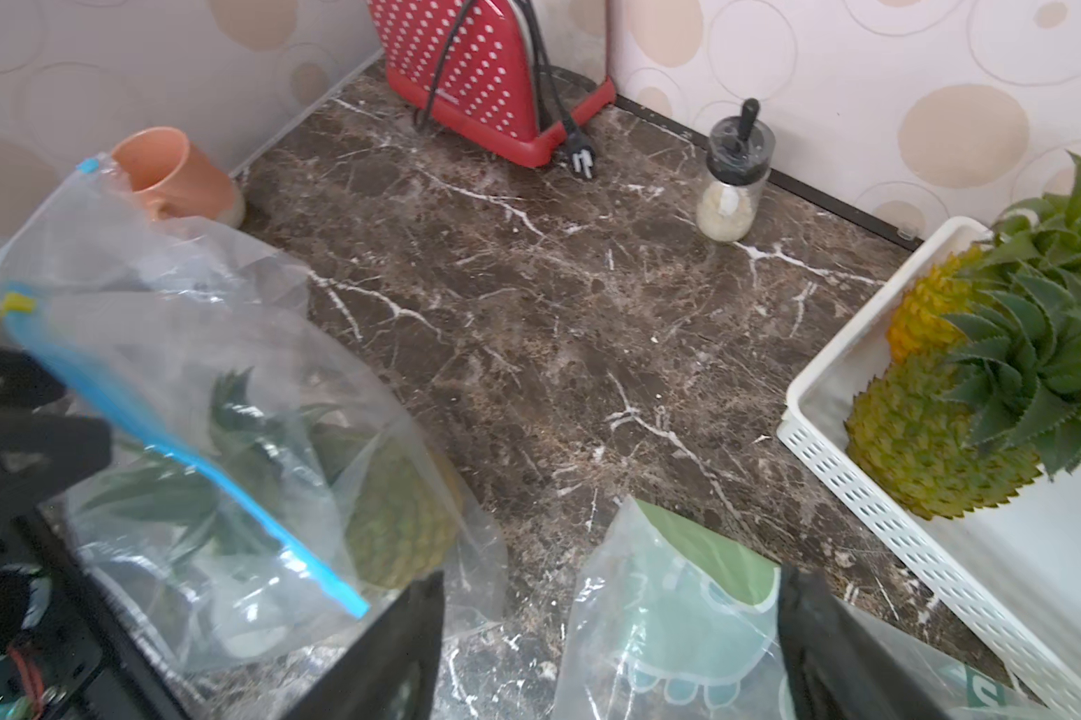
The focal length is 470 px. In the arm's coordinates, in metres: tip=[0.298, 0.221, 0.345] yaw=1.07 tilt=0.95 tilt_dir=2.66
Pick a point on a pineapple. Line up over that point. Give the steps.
Pineapple: pixel (1001, 406)
Spot straight below the gripper: (623, 604)
Gap right in the picture ≈ 0.214 m
Gap up in the picture ≈ 0.093 m
Picture right, in the arm's axes = (cos(yaw), sin(yaw)) = (cos(1.07), sin(1.07)) = (0.480, 0.877)
Picture up, in the arm's axes = (-sin(yaw), cos(yaw)) = (-0.877, 0.480)
Move = gap right * picture right + gap up * picture up = 0.214 * (0.480, 0.877) + 0.093 * (-0.877, 0.480) = (0.021, 0.232) m
Goal = tip + move = (0.298, 0.221) + (0.021, 0.232) = (0.319, 0.453) m
Distance to move = sqrt(0.021^2 + 0.232^2) = 0.233 m
Lined up already (within 0.02 m)? 0.233 >= 0.02, so no
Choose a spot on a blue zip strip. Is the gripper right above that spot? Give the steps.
Blue zip strip: pixel (84, 374)
Spot straight below the gripper: (623, 604)
Gap right in the picture ≈ -0.227 m
Gap up in the picture ≈ 0.079 m
Picture right, in the arm's axes = (cos(yaw), sin(yaw)) = (cos(1.07), sin(1.07)) = (0.480, 0.877)
Picture up, in the arm's axes = (-sin(yaw), cos(yaw)) = (-0.877, 0.480)
Move = gap right * picture right + gap up * picture up = -0.227 * (0.480, 0.877) + 0.079 * (-0.877, 0.480) = (-0.178, -0.161) m
Goal = tip + move = (0.298, 0.221) + (-0.178, -0.161) = (0.120, 0.060) m
Distance to move = sqrt((-0.178)^2 + (-0.161)^2) = 0.240 m
Lined up (within 0.02 m)? 0.240 >= 0.02, so no
